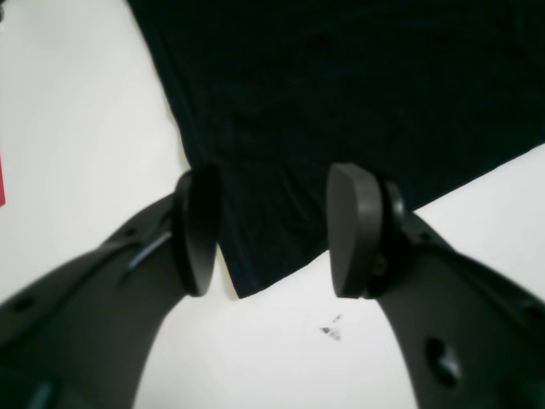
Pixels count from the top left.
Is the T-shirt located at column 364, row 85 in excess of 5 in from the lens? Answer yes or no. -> yes
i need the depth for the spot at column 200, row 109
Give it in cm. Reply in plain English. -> The spot at column 200, row 109 appears at a camera distance of 28.7 cm.
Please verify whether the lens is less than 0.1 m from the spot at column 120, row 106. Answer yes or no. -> no
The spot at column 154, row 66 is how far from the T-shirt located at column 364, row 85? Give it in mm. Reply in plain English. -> A string stretched from the T-shirt located at column 364, row 85 to the spot at column 154, row 66 would measure 214 mm.
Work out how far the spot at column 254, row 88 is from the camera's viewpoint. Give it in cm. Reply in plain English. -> The z-distance from the camera to the spot at column 254, row 88 is 27.2 cm.
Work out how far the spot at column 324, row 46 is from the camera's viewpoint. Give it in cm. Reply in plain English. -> The range from the camera to the spot at column 324, row 46 is 25.5 cm.
